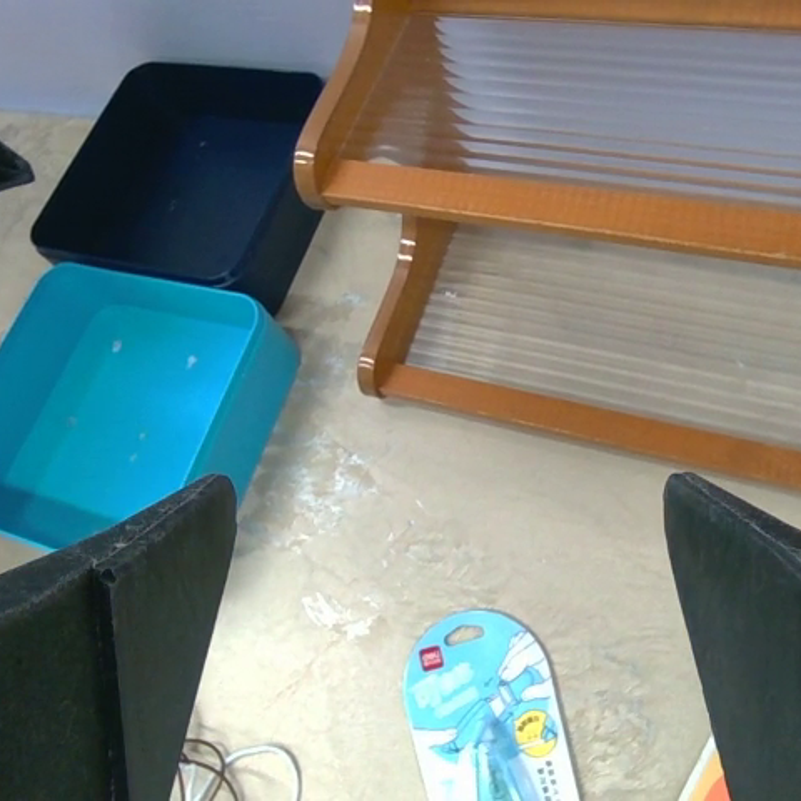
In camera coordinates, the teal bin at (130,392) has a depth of 51.2 cm.
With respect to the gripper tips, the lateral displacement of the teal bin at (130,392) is 22.8 cm to the left.
